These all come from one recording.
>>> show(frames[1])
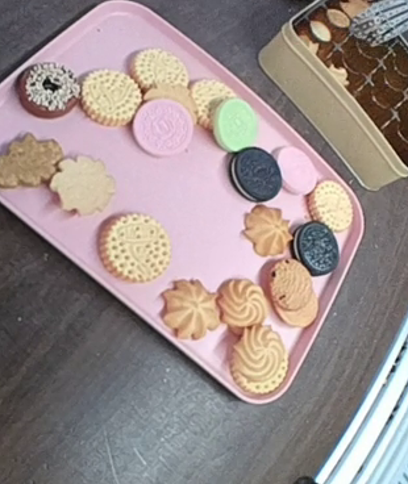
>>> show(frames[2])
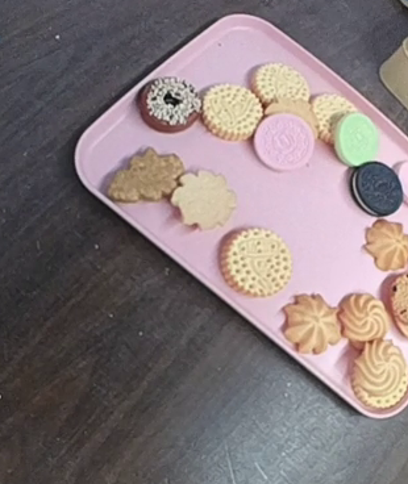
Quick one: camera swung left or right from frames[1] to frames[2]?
Left.
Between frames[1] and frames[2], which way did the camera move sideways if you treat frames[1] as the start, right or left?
Left.
